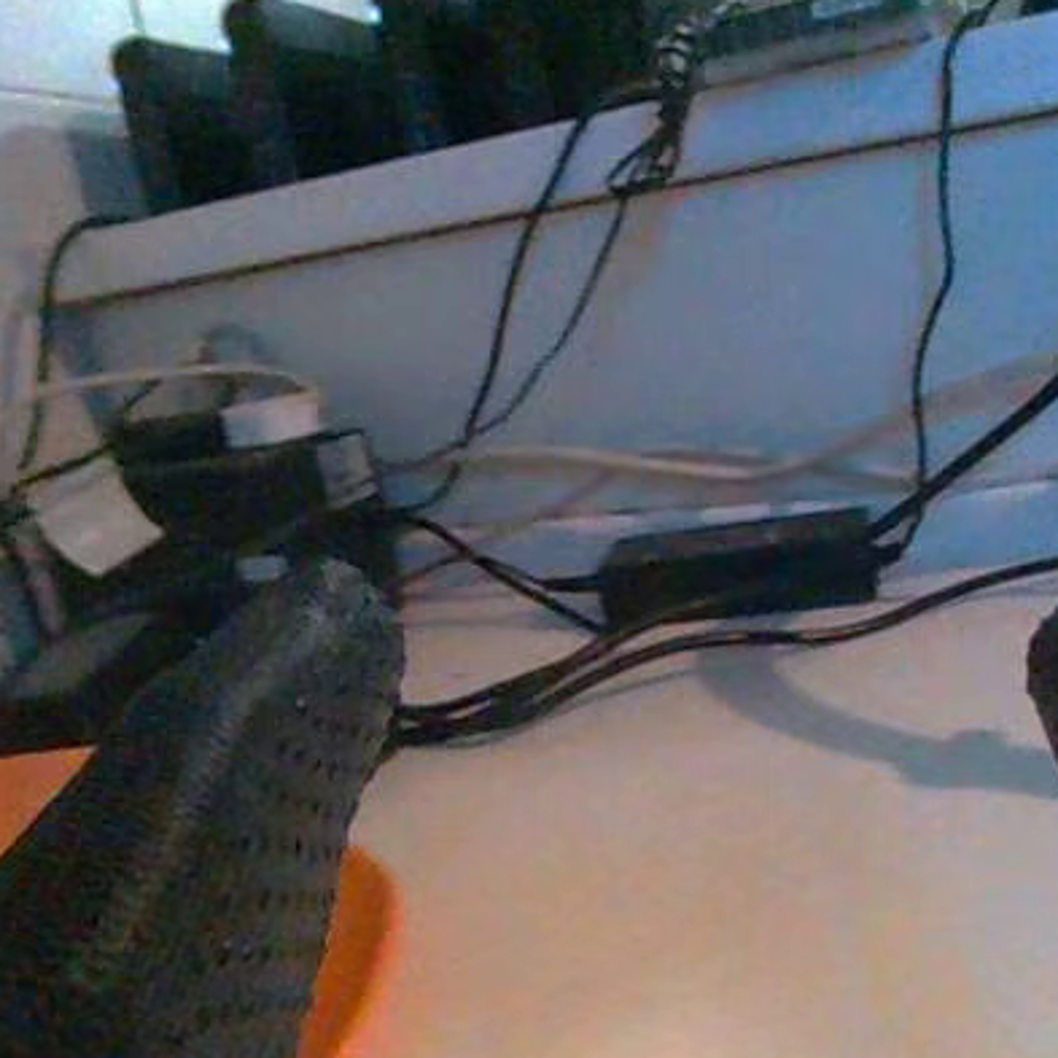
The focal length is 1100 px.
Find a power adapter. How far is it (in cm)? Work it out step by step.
Position in the image: (817, 558)
Edge pixels: (593, 587), (879, 553)
Apparent size = √((879 - 593)² + (587 - 553)²) = 288 px
Actual size ≈ 13.2 cm
Distance = focal length · actual size / apparent size = 1100 · 13.2 / 288 = 50.4 cm
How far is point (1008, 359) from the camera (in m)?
0.48
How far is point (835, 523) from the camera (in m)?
0.51
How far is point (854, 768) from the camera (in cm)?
35.6
